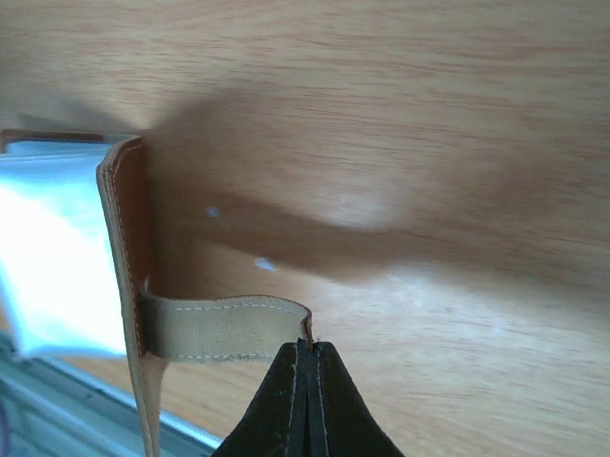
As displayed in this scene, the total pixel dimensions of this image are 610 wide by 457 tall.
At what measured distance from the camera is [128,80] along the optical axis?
0.531 ft

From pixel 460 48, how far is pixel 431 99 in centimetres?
1.5

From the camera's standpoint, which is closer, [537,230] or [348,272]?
[537,230]

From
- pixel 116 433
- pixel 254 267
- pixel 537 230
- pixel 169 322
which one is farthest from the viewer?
pixel 116 433

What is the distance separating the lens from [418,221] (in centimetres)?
12.7

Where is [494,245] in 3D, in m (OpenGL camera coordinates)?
(0.057, -0.005, -0.119)

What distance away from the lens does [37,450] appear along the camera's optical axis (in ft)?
0.892

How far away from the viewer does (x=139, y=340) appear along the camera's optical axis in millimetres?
133

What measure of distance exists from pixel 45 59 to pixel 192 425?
187 mm

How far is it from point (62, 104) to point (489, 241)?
0.617ft

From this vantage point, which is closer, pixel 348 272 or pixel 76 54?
pixel 348 272

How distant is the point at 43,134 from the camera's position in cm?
19.2

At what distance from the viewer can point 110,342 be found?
16.7cm

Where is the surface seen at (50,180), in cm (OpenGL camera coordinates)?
(-9.4, 1.8, -14.7)

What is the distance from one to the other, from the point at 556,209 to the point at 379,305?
0.062m

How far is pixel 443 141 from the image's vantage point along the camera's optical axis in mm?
118

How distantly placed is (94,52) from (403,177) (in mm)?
139

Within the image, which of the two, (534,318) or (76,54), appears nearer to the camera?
(534,318)

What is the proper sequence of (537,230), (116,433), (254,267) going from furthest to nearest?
(116,433), (254,267), (537,230)

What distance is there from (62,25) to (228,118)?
93 mm

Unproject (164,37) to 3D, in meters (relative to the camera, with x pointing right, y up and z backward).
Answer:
(-0.053, 0.072, -0.149)

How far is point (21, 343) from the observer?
0.176 meters

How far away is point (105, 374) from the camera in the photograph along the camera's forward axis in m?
0.220
